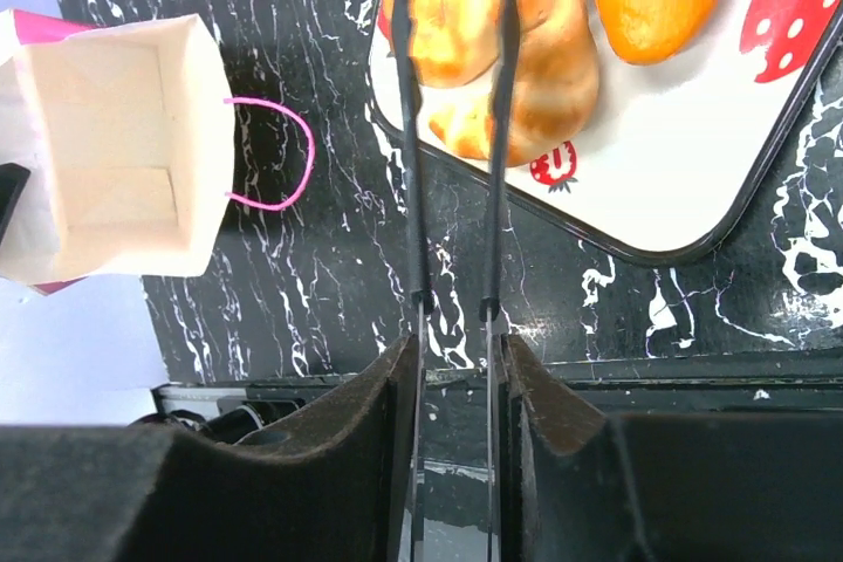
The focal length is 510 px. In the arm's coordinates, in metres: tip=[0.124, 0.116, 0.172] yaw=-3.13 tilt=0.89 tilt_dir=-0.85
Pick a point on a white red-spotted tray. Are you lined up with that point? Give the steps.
White red-spotted tray: at (646, 184)
Spot straight below the gripper: (642, 263)
Gap right in the image: about -0.004 m
Gap up in the image: about 0.040 m
Image right, in the arm's axes = (cos(yaw), sin(yaw)) = (cos(-3.13), sin(-3.13)) = (-1.000, -0.012)
Image up, in the arm's axes = (-sin(yaw), cos(yaw)) = (0.012, -1.000)
Move = gap right * image right + gap up * image up = -0.004 * (-1.000, -0.012) + 0.040 * (0.012, -1.000) = (0.004, -0.040) m
New position = tip + move = (0.124, 0.116) + (0.004, -0.040) = (0.128, 0.076) m
Distance to move = sqrt(0.004^2 + (-0.040)^2) = 0.040 m
Lined up (within 0.02 m)? 0.040 >= 0.02, so no
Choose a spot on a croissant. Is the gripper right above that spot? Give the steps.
Croissant: at (557, 75)
Spot straight below the gripper: (642, 263)
Gap right in the image: about -0.030 m
Gap up in the image: about 0.089 m
Image right, in the arm's axes = (cos(yaw), sin(yaw)) = (cos(-3.13), sin(-3.13)) = (-1.000, -0.012)
Image up, in the arm's axes = (-sin(yaw), cos(yaw)) = (0.012, -1.000)
Move = gap right * image right + gap up * image up = -0.030 * (-1.000, -0.012) + 0.089 * (0.012, -1.000) = (0.031, -0.089) m
New position = tip + move = (0.124, 0.116) + (0.031, -0.089) = (0.155, 0.027) m
Distance to move = sqrt(0.031^2 + (-0.089)^2) = 0.094 m
Lined up (within 0.02 m)? 0.094 >= 0.02, so no
